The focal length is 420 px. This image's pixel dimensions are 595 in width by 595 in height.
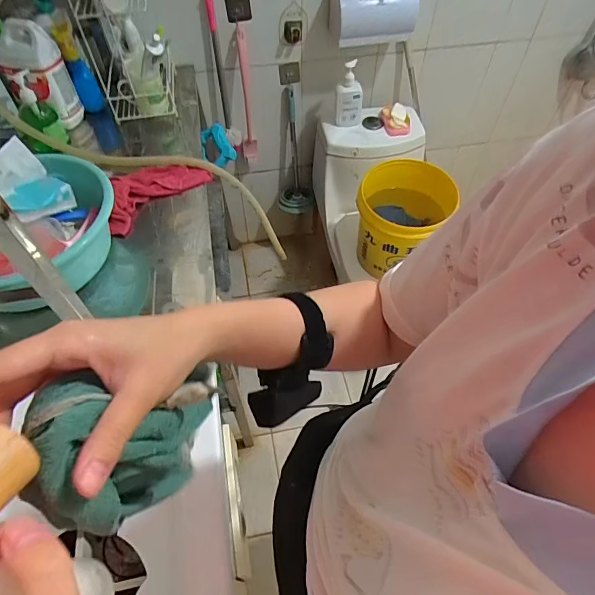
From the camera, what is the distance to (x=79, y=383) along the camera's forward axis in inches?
9.30

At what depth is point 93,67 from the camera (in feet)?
3.530

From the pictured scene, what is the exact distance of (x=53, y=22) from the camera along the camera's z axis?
1.001 metres

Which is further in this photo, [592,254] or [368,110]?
[368,110]

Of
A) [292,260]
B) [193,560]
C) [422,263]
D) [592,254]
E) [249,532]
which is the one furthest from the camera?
[292,260]

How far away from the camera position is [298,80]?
1.394 meters

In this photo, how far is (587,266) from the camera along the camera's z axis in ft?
0.690

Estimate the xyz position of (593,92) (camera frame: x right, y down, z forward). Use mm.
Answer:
(1056, -732, 1512)

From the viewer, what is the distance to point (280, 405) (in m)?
0.361

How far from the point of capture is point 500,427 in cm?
21.4

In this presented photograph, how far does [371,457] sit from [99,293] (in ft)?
2.069

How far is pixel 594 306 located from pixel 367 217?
3.116ft

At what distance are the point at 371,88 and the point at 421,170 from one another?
477 millimetres

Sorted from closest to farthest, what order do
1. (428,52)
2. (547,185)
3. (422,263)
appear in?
(547,185) → (422,263) → (428,52)

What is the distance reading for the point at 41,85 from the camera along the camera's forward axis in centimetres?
98.2

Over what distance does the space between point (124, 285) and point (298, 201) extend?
1038 millimetres

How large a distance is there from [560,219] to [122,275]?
781 mm

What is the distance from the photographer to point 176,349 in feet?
0.849

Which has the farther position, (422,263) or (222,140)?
(222,140)

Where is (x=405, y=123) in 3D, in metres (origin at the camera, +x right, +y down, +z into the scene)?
(0.358, -0.576, 1.400)

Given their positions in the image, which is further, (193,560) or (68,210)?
(68,210)

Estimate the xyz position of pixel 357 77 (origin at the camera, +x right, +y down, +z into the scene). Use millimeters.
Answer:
(186, -686, 1319)

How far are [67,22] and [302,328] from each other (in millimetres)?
1090
